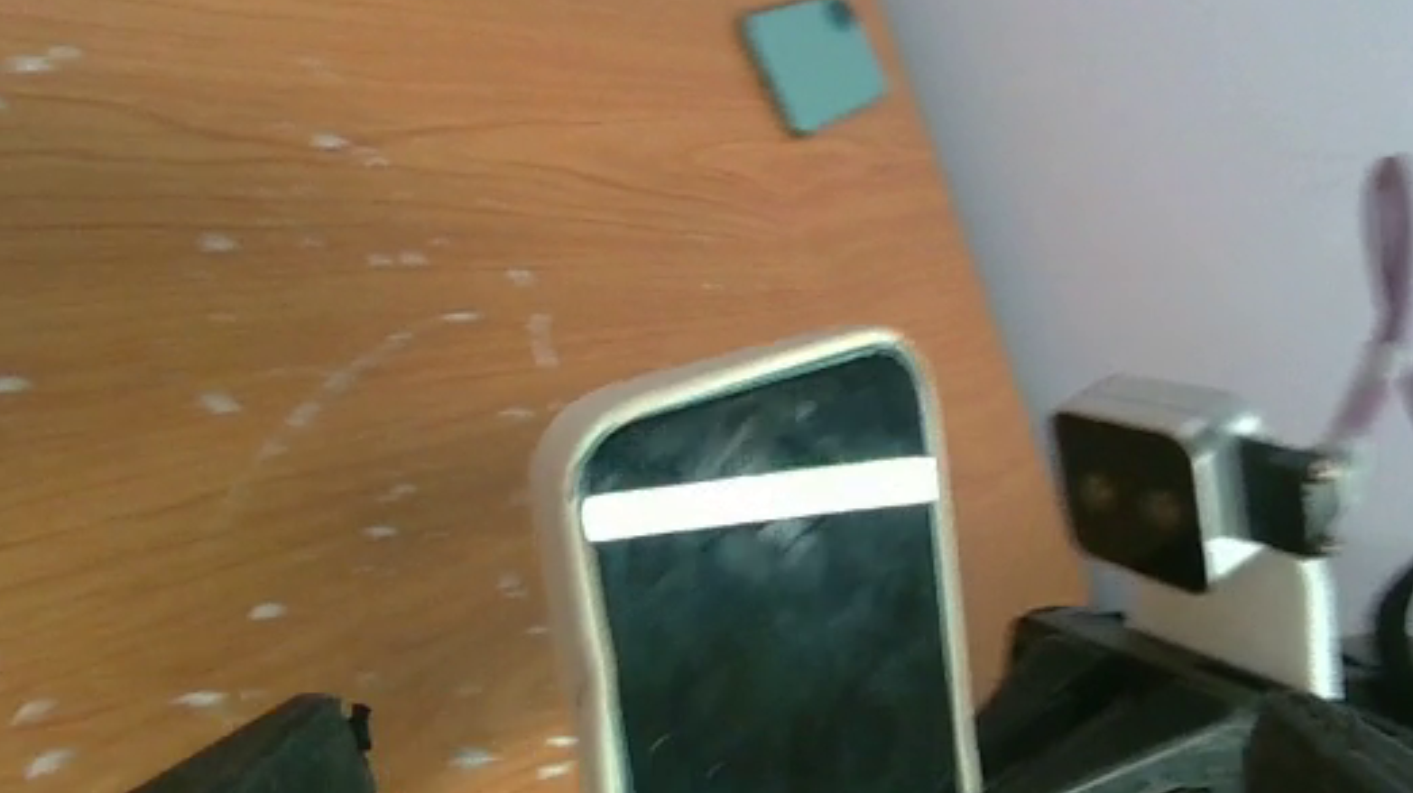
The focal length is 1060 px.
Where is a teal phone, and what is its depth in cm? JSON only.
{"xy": [810, 44], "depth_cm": 62.5}
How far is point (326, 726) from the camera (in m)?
0.089
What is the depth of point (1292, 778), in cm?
8.6
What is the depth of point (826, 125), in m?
0.619
